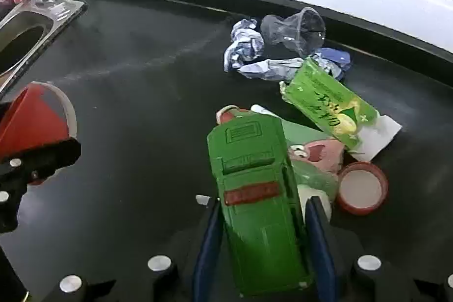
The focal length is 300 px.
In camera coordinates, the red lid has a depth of 28.5 cm.
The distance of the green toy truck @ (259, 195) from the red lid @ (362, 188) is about 20.0 cm.
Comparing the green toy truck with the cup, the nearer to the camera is the green toy truck.
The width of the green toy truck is 3.0 cm.
